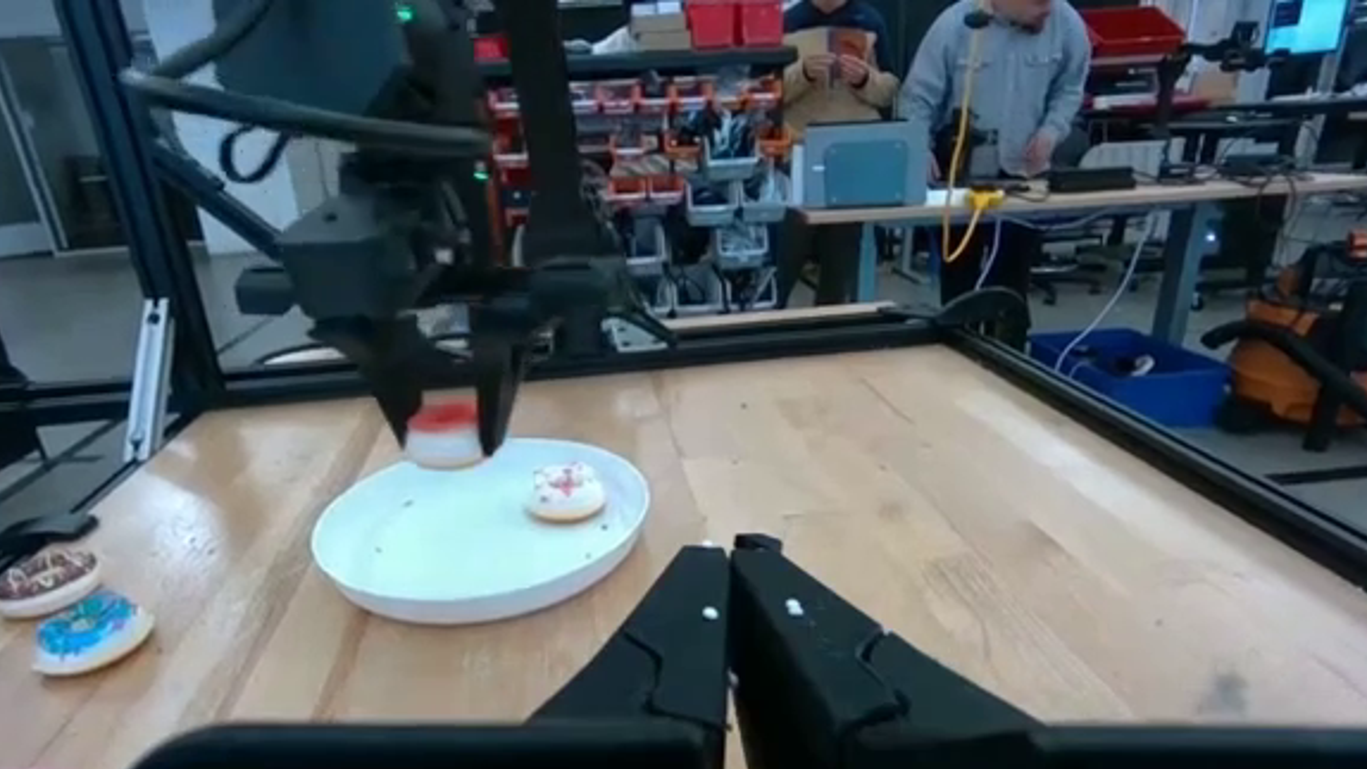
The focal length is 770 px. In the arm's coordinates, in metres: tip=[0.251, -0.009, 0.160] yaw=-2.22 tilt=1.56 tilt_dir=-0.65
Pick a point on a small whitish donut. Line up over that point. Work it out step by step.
Small whitish donut: pixel (567, 496)
Spot straight below the gripper: below the image
Offset right in the image ≈ -0.072 m
Offset up in the image ≈ 0.331 m
Image right, in the arm's axes = (cos(yaw), sin(yaw)) = (cos(-2.22), sin(-2.22)) = (-0.605, -0.797)
Image up, in the arm's axes = (-sin(yaw), cos(yaw)) = (0.797, -0.605)
Move = offset right * image right + offset up * image up = -0.072 * (-0.605, -0.797) + 0.331 * (0.797, -0.605) = (0.307, -0.143) m
Target = tip + move = (0.251, -0.009) + (0.307, -0.143) = (0.558, -0.152) m
Length of the move = sqrt(0.307^2 + (-0.143)^2) = 0.339 m
Lined up before the move (within 0.02 m)? 0.339 >= 0.02, so no
